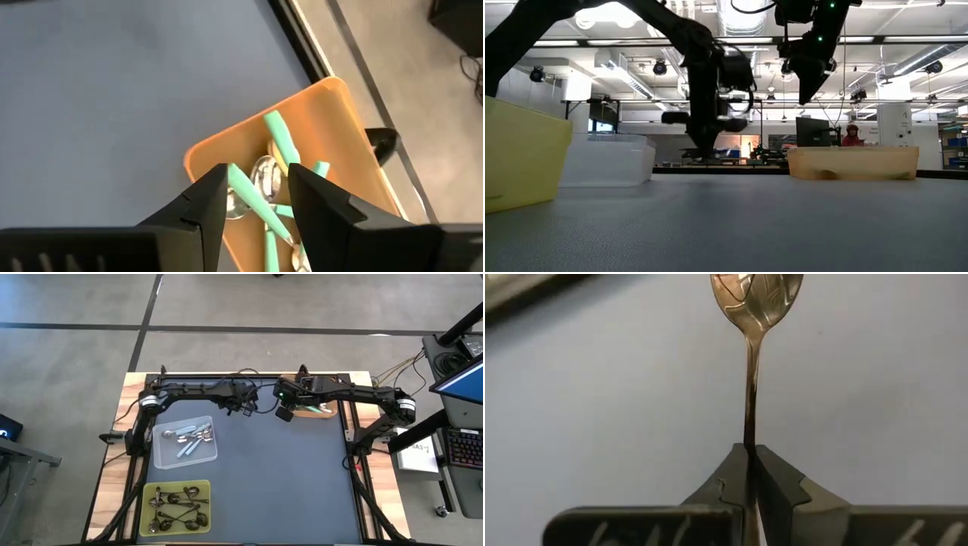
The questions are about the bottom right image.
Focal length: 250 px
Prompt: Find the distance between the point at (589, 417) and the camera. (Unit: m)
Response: About 0.165 m

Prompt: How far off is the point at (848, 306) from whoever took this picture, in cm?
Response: About 14.3 cm

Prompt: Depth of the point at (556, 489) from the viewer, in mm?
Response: About 166 mm

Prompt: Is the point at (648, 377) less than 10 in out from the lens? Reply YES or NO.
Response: YES

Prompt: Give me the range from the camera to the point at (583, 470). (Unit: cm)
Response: About 16.4 cm

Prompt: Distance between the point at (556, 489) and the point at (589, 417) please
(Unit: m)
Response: About 0.055 m

